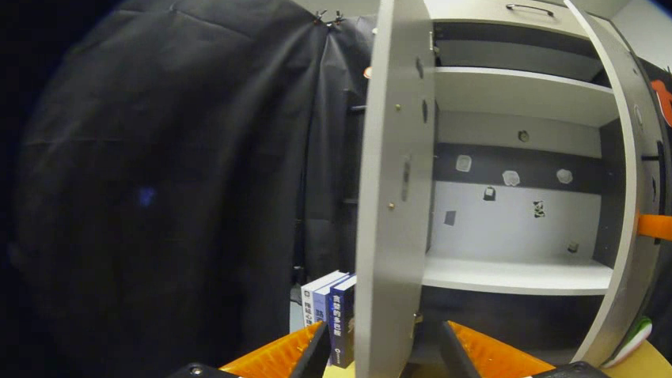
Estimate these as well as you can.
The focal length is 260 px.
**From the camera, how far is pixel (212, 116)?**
54.0 cm.

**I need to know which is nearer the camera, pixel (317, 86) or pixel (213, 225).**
Pixel (213, 225).

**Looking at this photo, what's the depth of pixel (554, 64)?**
40.5 cm.

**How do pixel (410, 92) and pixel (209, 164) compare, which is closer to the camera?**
Pixel (410, 92).

